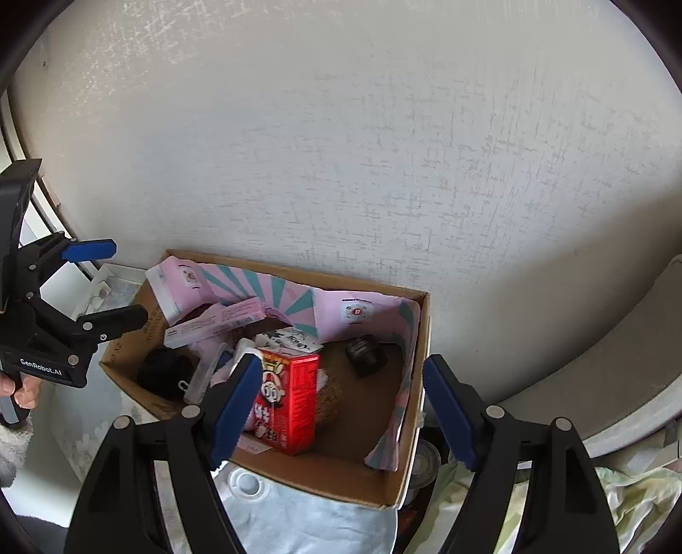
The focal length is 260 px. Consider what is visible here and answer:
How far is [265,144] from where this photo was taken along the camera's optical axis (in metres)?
0.152

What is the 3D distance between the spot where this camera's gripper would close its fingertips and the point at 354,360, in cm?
14.0

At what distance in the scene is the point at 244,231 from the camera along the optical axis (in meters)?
0.227

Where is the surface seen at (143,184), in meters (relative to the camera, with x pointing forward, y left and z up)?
(0.200, 0.207, 0.109)

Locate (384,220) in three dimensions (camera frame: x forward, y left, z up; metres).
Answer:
(0.187, -0.031, 0.050)

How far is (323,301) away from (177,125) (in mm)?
199

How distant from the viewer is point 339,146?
0.147m

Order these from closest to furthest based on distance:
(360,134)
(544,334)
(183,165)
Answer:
(360,134), (183,165), (544,334)

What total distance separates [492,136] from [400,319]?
176 millimetres

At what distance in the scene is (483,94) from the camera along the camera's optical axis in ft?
0.310

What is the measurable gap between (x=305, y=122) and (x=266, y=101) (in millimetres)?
29

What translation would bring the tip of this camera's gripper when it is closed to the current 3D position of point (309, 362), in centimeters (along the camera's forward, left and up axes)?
(6.9, 2.7, -2.1)

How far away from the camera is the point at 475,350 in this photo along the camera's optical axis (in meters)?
0.290

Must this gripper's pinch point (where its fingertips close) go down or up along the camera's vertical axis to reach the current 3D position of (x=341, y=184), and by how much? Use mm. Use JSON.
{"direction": "up", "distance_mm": 107}

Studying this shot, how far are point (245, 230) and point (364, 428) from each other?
226 millimetres

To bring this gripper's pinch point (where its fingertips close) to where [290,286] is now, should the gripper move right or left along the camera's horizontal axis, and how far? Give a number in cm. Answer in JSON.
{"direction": "left", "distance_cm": 5.0}

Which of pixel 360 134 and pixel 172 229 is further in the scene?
pixel 172 229

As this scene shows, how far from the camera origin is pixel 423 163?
0.468 feet

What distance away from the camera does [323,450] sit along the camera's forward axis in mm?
223

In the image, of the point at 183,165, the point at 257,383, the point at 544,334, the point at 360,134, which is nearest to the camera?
the point at 257,383

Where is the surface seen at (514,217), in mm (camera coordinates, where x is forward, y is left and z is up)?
(151, -121, 50)

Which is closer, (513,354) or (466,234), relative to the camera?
(466,234)

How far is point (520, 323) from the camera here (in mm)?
229

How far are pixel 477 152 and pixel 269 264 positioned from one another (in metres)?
0.199

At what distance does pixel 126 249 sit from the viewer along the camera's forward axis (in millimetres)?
318

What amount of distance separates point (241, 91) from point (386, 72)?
0.087 metres

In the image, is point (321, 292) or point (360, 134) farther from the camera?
point (321, 292)
